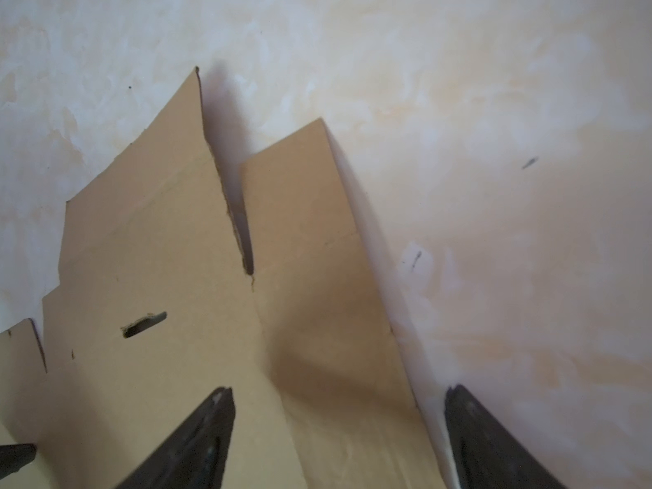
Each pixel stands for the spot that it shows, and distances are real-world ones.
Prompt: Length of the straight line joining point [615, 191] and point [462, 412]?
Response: 78 millimeters.

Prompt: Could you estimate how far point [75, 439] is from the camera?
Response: 187 millimeters.

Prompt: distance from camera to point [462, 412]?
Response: 80 millimeters.

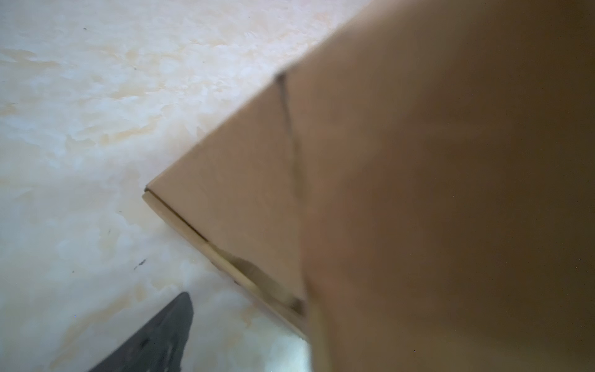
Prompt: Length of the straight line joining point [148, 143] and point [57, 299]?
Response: 132 millimeters.

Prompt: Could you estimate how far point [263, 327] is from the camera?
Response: 167 millimeters.

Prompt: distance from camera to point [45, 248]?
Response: 153 millimeters.

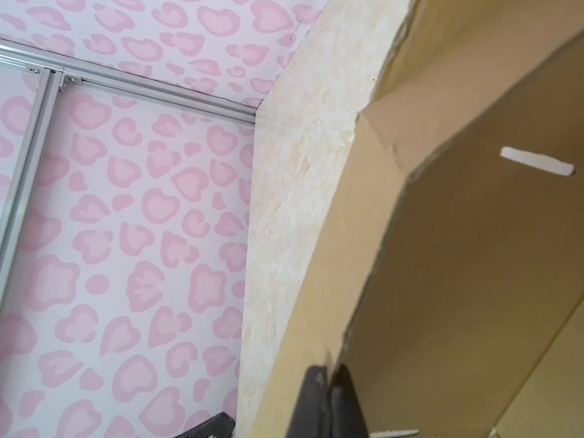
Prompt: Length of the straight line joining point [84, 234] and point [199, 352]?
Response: 298 millimeters.

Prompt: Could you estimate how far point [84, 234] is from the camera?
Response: 718 millimeters.

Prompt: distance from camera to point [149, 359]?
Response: 725 millimeters.

